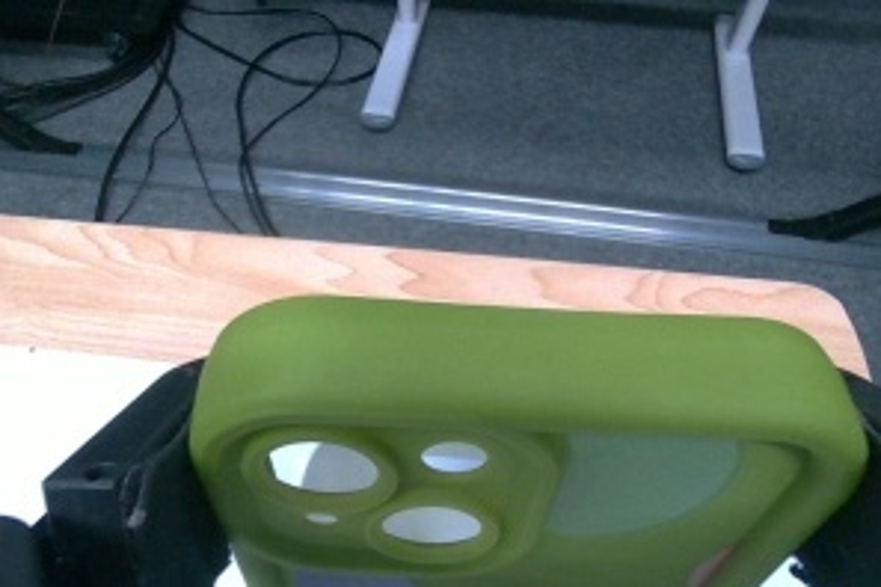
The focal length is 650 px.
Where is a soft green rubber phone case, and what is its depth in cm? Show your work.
Position in the image: (517, 484)
Opposite edges: (215, 503), (837, 503)
Size in pixels = 837 - 215 = 622 px
Actual size ≈ 7.3 cm
Distance = focal length · actual size / size in pixels = 650 · 7.3 / 622 = 7.6 cm
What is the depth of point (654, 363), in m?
0.066
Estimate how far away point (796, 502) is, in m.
0.074
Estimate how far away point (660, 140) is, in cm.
133.1
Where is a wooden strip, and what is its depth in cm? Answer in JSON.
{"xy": [120, 289], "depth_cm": 34.5}
